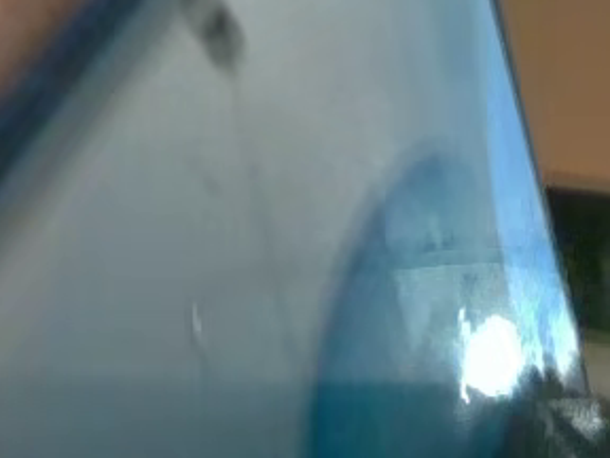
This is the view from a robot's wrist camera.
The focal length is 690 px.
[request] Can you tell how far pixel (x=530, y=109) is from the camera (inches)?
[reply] 34 inches, roughly.
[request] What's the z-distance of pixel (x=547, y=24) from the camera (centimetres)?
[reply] Pixel (x=547, y=24) sits about 82 centimetres away.
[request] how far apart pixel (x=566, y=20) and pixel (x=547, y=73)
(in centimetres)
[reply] About 7 centimetres apart.
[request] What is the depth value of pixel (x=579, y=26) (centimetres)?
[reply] Estimated at 80 centimetres.
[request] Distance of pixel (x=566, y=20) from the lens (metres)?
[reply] About 0.81 metres from the camera.
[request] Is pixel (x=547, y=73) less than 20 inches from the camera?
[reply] no
